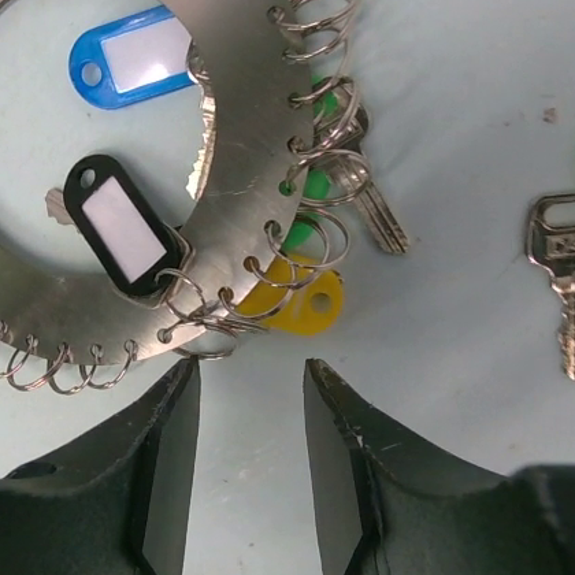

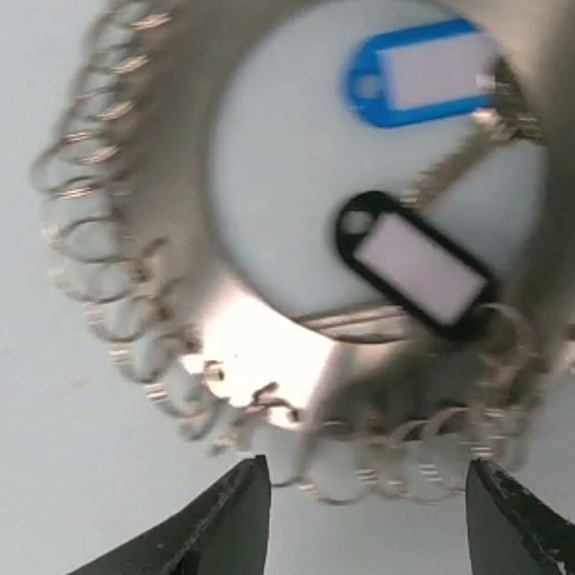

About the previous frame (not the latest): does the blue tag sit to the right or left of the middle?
Left

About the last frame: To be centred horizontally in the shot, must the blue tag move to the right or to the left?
Left

